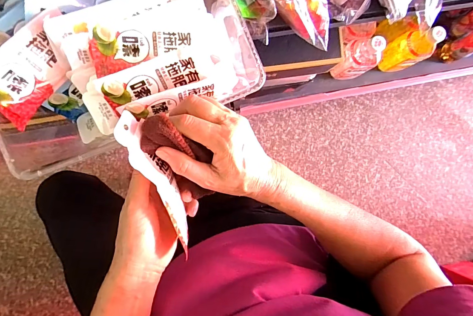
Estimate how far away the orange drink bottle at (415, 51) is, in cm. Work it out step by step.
Edge pixels: (377, 66), (446, 34)
True size ~ 21.6 cm
Size in pixels = sqrt((446 - 377)**2 + (66 - 34)**2) = 76 px
Focal length ~ 280 px
Distance = focal length * true size / size in pixels = 280 * 21.6 / 76 = 79.6 cm
